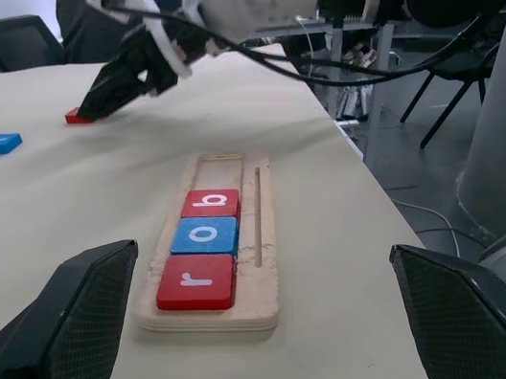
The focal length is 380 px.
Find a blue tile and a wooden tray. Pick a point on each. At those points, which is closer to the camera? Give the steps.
Blue tile: pixel (206, 234), depth ≈ 19.2 cm
Wooden tray: pixel (244, 172), depth ≈ 25.9 cm
Comparison: 19.2 < 25.9
Closer to the camera: blue tile
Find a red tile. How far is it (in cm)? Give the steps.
Pixel: (197, 282)
Opposite edges: (160, 282), (234, 282)
Size in the image = 234 − 160 = 74 px
Actual size ≈ 3.3 cm
Distance from the camera = focal length × actual size ÷ size in the image = 380 × 3.3 ÷ 74 = 16.9 cm
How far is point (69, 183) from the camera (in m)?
0.280
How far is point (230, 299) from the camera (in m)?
0.156
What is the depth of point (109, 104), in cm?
37.4
